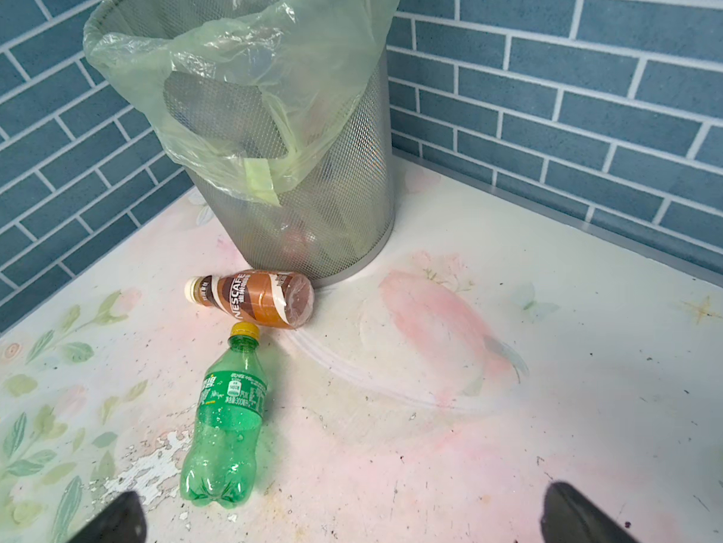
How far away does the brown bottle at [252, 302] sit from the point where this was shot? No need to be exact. I'd estimate 43 centimetres.
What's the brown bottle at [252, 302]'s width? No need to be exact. Looks like 5 centimetres.
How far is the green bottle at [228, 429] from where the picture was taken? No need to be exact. About 36 centimetres.
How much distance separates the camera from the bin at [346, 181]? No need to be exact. Roughly 40 centimetres from the viewpoint.
